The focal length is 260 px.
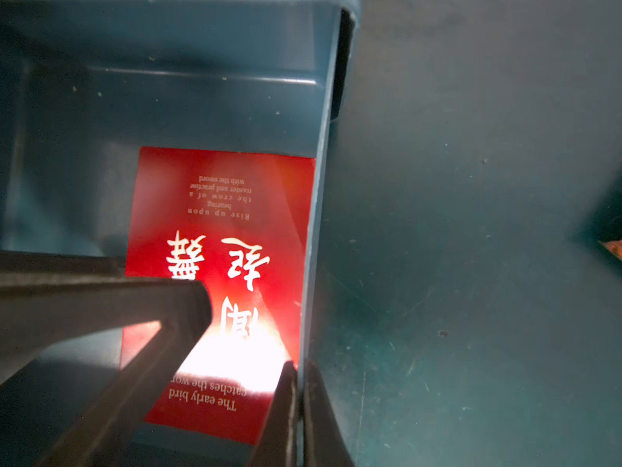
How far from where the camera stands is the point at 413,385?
5.65 inches

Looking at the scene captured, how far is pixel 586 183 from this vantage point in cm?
14.8

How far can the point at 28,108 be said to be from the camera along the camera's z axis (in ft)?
0.485

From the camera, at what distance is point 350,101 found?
150 millimetres

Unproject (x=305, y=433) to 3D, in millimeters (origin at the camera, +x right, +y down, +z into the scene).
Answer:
(-2, 43, 61)

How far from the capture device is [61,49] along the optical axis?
5.42 inches

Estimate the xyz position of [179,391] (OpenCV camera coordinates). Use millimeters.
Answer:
(-72, 80, 138)

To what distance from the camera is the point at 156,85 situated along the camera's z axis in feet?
0.482

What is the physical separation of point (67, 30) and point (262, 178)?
0.124 metres

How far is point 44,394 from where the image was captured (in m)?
0.144

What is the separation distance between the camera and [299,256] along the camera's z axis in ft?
0.459

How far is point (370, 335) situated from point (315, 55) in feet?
0.445

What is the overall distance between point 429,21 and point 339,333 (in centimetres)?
17.0

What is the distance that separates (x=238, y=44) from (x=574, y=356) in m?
0.223

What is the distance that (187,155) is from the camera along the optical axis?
5.66 inches

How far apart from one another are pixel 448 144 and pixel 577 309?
102 millimetres

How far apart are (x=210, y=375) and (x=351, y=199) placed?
0.118 metres

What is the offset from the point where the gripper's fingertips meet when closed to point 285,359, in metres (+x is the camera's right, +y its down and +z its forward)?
(-0.007, 0.011, 0.041)

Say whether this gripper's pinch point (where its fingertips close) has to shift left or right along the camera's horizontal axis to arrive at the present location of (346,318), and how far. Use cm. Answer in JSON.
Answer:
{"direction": "right", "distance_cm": 2.6}

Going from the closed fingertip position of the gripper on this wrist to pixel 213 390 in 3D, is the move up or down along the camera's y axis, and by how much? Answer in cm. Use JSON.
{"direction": "down", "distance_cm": 2.9}

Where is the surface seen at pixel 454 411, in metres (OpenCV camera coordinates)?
(0.074, 0.086, 0.143)

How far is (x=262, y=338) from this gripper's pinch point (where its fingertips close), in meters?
0.048
